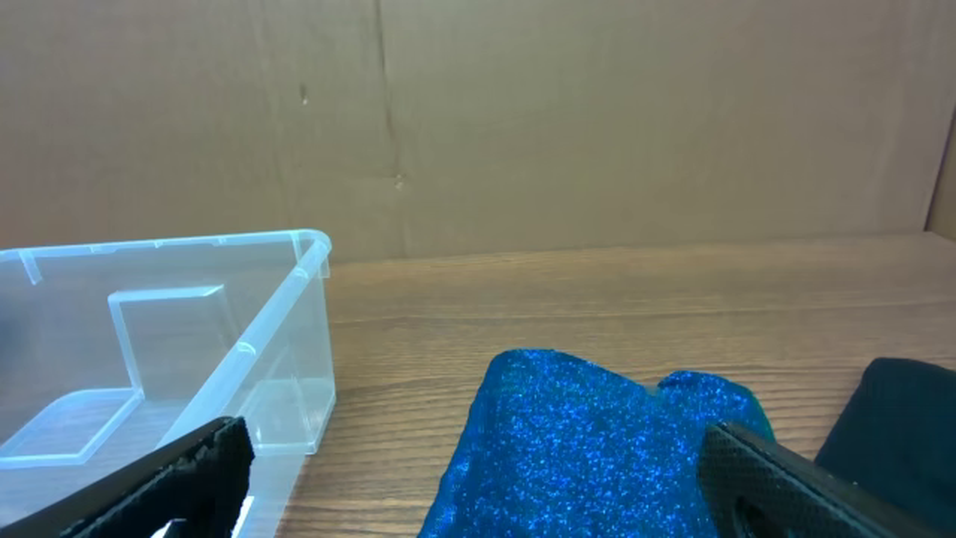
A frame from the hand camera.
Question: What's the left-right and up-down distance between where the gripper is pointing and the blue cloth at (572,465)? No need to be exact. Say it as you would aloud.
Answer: Right two inches and down six inches

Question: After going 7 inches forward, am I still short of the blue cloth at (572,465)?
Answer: No

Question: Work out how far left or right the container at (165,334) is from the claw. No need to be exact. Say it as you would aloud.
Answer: Left ten inches

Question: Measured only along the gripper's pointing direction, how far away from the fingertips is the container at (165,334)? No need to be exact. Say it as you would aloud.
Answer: Ten inches

